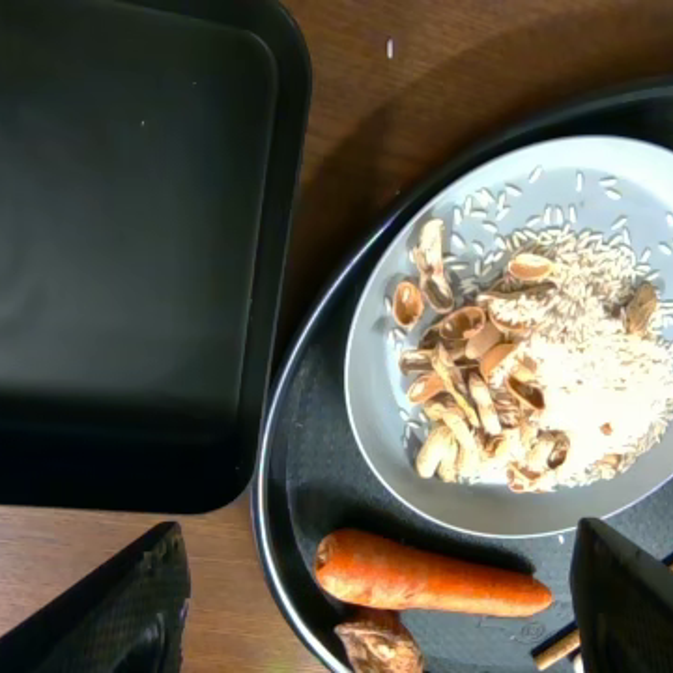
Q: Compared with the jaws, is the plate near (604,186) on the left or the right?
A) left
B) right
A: B
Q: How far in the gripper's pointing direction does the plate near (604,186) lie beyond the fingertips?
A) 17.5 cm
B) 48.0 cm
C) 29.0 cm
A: A
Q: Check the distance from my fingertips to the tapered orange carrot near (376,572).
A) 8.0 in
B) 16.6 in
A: A
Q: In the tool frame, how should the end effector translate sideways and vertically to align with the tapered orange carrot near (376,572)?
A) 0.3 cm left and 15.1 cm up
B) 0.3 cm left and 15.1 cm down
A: B
